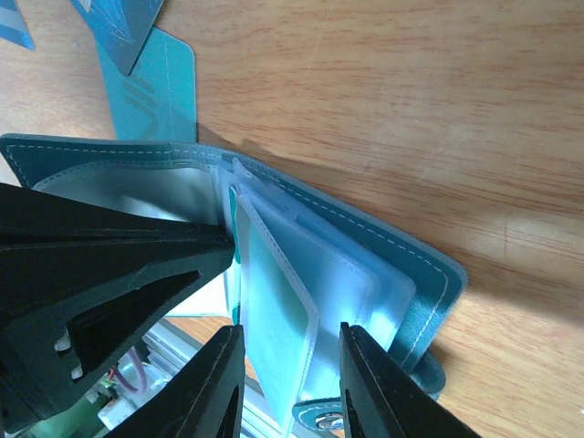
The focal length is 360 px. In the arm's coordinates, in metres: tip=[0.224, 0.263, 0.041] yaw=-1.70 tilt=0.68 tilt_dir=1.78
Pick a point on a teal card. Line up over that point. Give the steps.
Teal card: pixel (152, 107)
Where the gripper would land: (295, 339)
Error right in the picture ≈ -0.087 m
Error up in the picture ≈ 0.035 m
Picture right, in the arm's axes = (cos(yaw), sin(yaw)) = (cos(-1.70), sin(-1.70)) = (-0.129, -0.992)
Picture up, in the arm's axes = (-sin(yaw), cos(yaw)) = (0.992, -0.129)
Move = error right × picture right + error up × picture up = -0.087 × (-0.129, -0.992) + 0.035 × (0.992, -0.129) = (0.046, 0.082) m
Goal = tip + move = (0.224, 0.263) + (0.046, 0.082) = (0.270, 0.345) m
Distance to move = √(0.046² + 0.082²) = 0.094 m
Lined up before the move (within 0.02 m)? 0.094 ≥ 0.02, so no
